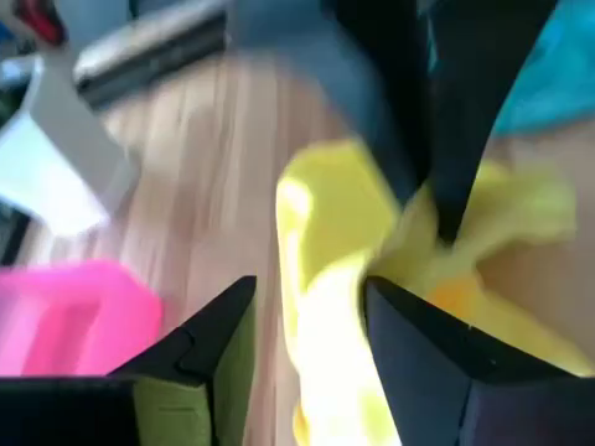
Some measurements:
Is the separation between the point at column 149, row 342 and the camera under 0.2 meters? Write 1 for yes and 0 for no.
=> 0
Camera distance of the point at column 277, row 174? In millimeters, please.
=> 358
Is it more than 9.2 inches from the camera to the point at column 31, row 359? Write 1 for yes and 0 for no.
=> 1
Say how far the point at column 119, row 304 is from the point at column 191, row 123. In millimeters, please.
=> 234
